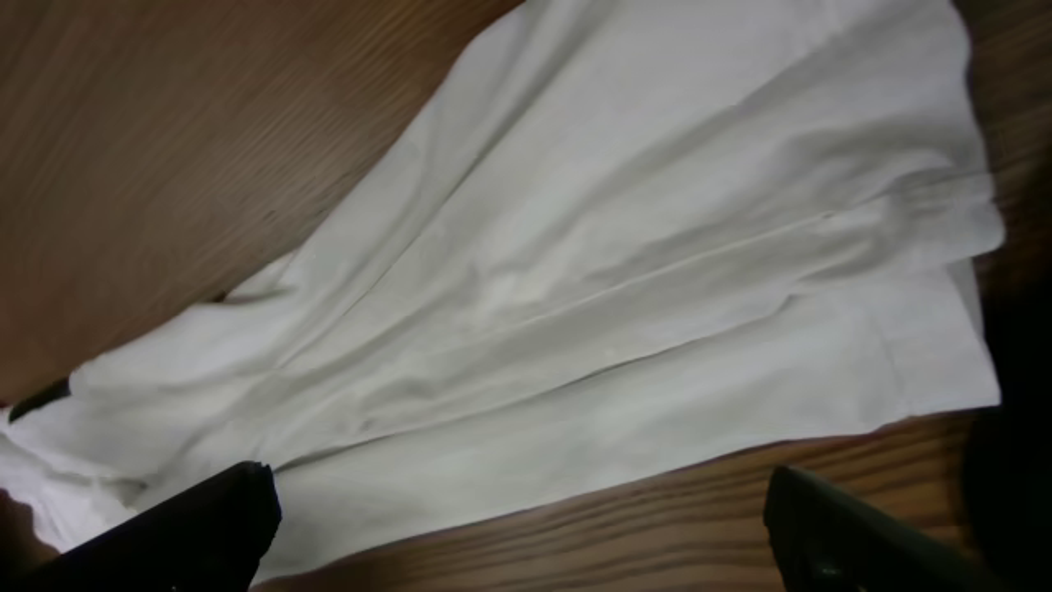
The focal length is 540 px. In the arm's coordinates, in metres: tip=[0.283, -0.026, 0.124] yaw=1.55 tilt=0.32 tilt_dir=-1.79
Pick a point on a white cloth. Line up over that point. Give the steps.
White cloth: at (618, 288)
Spot straight below the gripper: (622, 276)
Offset right in the picture ≈ -0.001 m
Offset up in the picture ≈ -0.005 m
Picture right, in the arm's axes = (cos(yaw), sin(yaw)) = (cos(1.55), sin(1.55)) = (0.021, 1.000)
Picture up, in the arm's axes = (-sin(yaw), cos(yaw)) = (-1.000, 0.021)
Move = offset right × picture right + offset up × picture up = -0.001 × (0.021, 1.000) + (-0.005) × (-1.000, 0.021) = (0.005, -0.001) m
New position = tip + move = (0.283, -0.026) + (0.005, -0.001) = (0.288, -0.027) m
Distance to move = √(0.005² + (-0.001)²) = 0.005 m
Lined up already (within 0.02 m)? 0.005 < 0.02, so yes
